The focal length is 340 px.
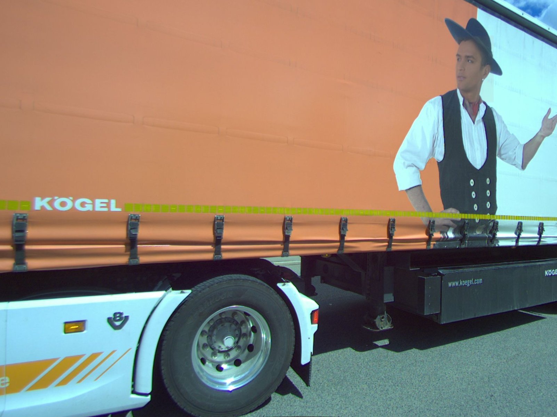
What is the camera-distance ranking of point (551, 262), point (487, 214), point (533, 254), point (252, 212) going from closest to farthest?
point (252, 212) < point (487, 214) < point (551, 262) < point (533, 254)

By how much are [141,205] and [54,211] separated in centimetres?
45

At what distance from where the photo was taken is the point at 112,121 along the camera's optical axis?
215cm

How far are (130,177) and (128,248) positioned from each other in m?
0.43

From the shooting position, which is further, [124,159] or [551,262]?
[551,262]

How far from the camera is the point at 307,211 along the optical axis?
3.15 metres

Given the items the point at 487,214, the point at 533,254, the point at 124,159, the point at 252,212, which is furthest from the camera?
the point at 533,254

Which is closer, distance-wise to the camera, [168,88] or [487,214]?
[168,88]

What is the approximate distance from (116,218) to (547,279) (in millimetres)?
5604

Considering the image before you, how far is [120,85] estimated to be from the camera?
2182 millimetres

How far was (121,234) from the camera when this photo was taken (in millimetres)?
2175

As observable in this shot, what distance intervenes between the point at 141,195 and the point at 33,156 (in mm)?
714

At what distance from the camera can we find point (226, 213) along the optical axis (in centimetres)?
240

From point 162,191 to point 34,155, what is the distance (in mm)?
827

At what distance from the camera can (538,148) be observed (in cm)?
442

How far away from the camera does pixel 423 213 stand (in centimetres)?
344

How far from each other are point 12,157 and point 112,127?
0.63 m

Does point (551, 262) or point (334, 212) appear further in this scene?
point (551, 262)

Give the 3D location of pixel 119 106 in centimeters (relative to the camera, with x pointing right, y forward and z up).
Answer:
(-96, 216, 60)

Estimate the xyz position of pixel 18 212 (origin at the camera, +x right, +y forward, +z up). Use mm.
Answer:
(-1389, 1948, -19)

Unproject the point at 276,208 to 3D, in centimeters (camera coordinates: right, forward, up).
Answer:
(-1, 261, 0)

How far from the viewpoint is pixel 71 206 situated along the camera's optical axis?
2431 mm

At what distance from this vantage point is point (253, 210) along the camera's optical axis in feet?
9.81
